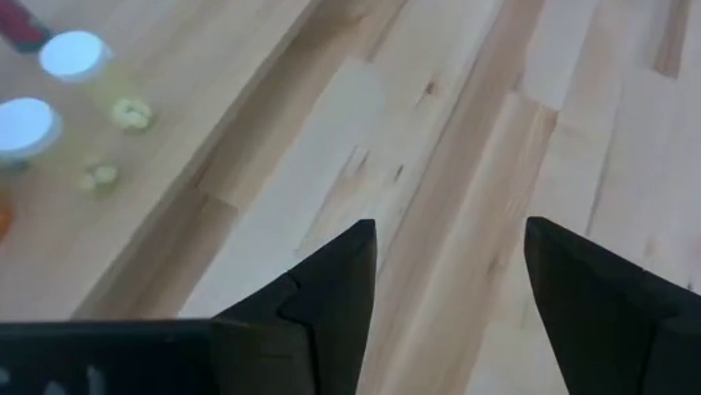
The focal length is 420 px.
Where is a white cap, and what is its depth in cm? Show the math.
Pixel: (26, 123)
Endpoints: (26, 98), (26, 158)
Size in pixels = 158 − 98 = 60 px
Physical size ≈ 2.7 cm
Distance from the camera = focal length × physical size ÷ size in pixels = 420 × 2.7 ÷ 60 = 18.9 cm
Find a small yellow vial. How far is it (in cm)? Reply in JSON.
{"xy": [76, 55], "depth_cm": 19.7}
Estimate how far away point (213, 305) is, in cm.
25.5
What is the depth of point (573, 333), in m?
0.08
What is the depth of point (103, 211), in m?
0.23
